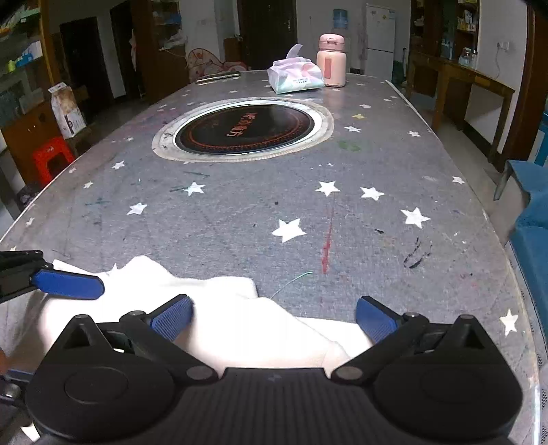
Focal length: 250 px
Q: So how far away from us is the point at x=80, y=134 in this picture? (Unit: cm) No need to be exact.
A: 152 centimeters
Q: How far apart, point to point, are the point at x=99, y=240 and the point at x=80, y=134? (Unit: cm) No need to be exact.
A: 210 centimeters
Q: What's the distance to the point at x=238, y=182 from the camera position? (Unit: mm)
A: 270 millimeters
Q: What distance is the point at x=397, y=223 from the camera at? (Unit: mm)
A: 215 millimeters
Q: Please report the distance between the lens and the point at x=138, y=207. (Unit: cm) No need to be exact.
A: 25 centimeters
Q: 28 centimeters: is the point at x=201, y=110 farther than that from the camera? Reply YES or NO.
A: YES
